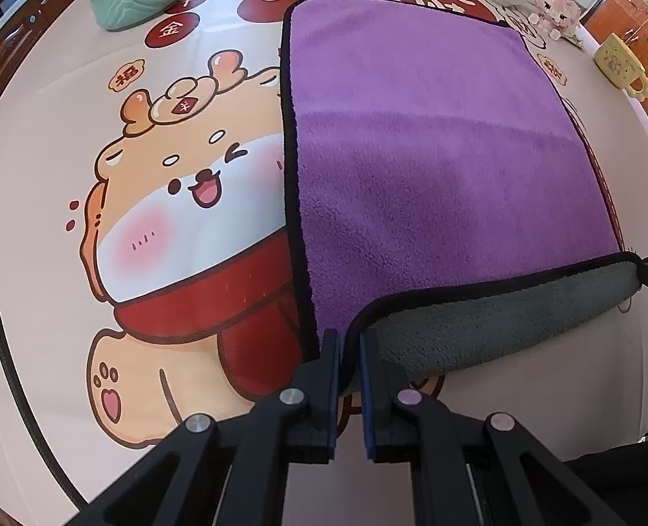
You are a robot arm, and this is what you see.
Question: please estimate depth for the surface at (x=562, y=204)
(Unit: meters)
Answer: About 0.181 meters from the camera.

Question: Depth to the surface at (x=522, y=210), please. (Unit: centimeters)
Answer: It's about 17.4 centimeters away.

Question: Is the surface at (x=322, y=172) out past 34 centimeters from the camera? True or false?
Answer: False

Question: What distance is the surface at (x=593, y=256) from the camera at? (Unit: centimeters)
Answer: The depth is 17.4 centimeters.

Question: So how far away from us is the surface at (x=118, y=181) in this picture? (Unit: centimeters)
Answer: Depth: 15.7 centimeters.

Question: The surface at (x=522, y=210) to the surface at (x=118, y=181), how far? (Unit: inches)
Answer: About 10.8 inches, straight-line.

